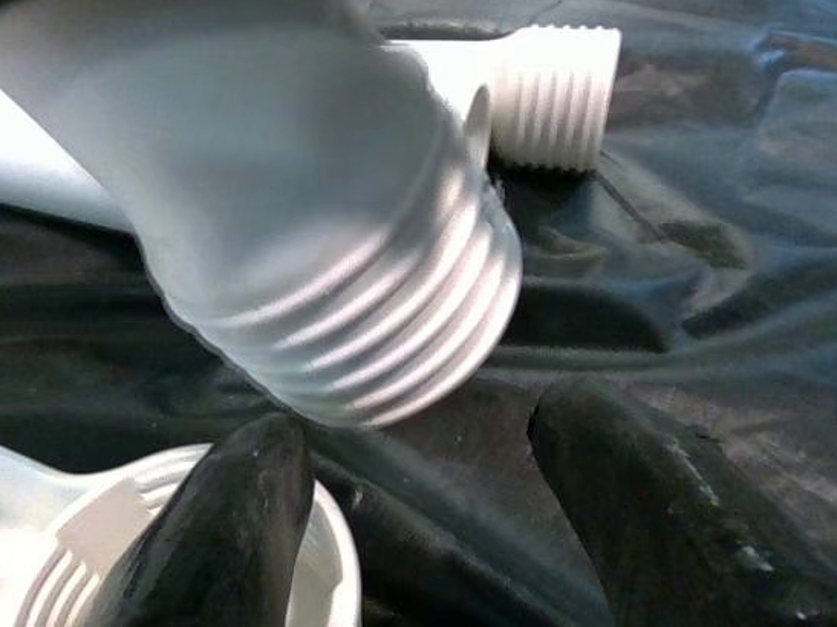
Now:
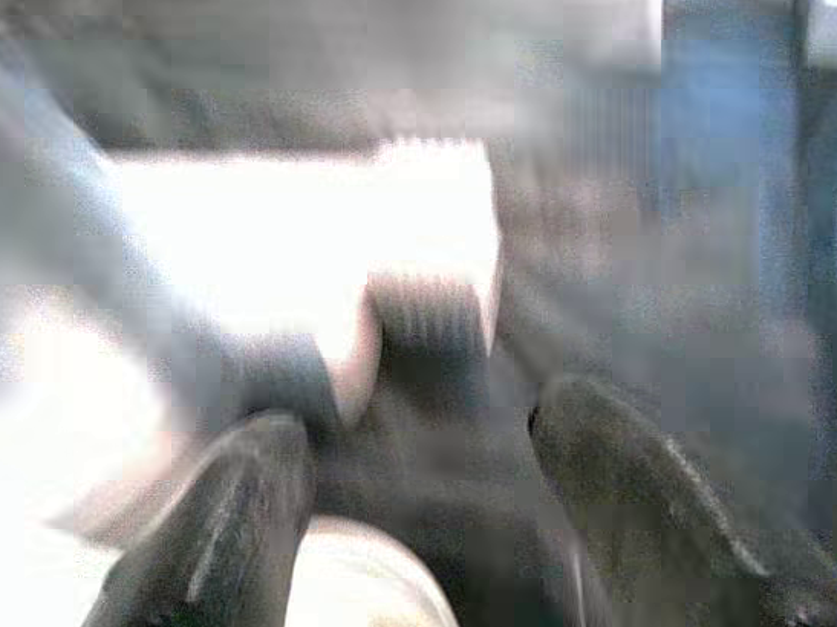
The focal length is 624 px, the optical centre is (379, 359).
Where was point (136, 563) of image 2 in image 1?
on the gripper
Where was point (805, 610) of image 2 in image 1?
on the gripper
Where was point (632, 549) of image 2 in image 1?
on the gripper
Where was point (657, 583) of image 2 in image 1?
on the gripper
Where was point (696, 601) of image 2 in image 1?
on the gripper
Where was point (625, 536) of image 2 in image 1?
on the gripper
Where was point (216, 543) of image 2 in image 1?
on the gripper
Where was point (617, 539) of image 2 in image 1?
on the gripper
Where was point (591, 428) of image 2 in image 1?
on the gripper
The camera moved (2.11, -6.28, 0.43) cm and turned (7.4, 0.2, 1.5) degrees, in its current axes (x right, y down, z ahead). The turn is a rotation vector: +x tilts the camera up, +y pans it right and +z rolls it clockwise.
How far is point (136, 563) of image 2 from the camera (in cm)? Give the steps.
In image 1: it moves with the camera, so can't triangulate
Depth by eye: about 6.3 cm
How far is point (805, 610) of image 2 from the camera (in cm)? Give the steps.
In image 1: it moves with the camera, so can't triangulate
Depth by eye: about 5.4 cm
